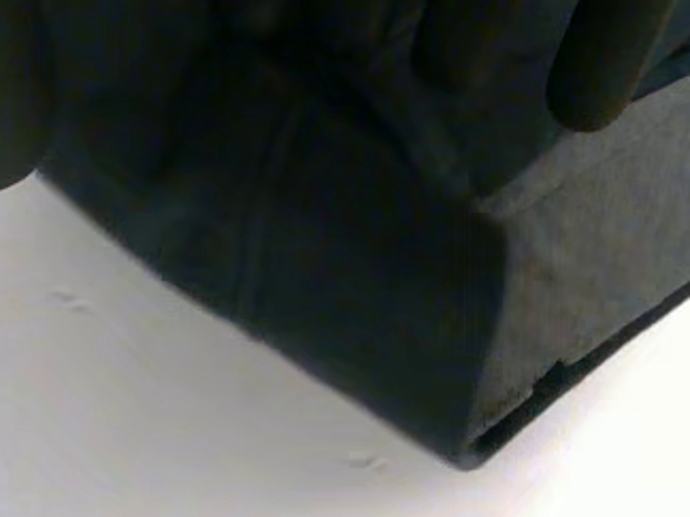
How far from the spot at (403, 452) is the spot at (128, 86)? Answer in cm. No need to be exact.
9 cm.
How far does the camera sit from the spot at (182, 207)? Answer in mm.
160 mm.
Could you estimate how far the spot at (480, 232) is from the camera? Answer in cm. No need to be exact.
17 cm.
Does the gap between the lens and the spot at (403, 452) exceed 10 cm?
Yes.
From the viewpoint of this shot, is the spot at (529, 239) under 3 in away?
No.
